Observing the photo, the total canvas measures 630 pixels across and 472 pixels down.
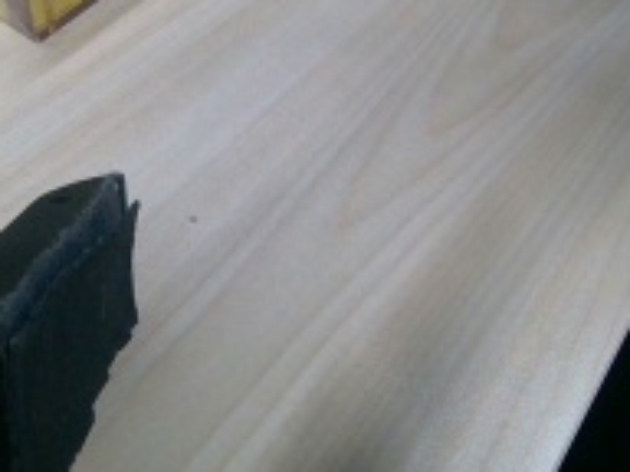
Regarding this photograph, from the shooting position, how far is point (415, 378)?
0.16 m

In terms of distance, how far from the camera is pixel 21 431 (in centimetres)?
6.9

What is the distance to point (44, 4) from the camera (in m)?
0.19

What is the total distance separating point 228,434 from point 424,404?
4.3 centimetres

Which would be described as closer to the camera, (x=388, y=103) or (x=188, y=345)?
(x=188, y=345)

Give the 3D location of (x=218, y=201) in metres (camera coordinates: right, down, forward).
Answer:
(-0.024, -0.009, 0.177)

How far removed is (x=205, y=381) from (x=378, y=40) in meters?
0.11

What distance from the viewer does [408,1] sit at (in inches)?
8.71

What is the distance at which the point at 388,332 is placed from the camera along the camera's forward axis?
0.17m

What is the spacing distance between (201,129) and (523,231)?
88 mm

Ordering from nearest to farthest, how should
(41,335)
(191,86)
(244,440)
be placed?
(41,335) → (244,440) → (191,86)

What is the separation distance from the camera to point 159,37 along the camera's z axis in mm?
201

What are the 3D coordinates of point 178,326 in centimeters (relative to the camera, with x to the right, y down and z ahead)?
(-3.0, 2.0, 16.1)

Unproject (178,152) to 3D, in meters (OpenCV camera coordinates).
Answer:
(-0.035, -0.022, 0.182)

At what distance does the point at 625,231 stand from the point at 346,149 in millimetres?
77

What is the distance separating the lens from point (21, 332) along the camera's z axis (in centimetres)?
6.8

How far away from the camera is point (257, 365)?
0.520 feet

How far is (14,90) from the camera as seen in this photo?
0.609 feet

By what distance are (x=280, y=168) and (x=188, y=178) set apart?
0.02 meters

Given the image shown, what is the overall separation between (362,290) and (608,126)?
0.09m

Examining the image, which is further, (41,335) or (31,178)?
(31,178)

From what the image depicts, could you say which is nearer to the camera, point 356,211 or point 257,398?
point 257,398

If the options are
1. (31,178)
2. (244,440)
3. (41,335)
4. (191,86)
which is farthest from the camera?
(191,86)
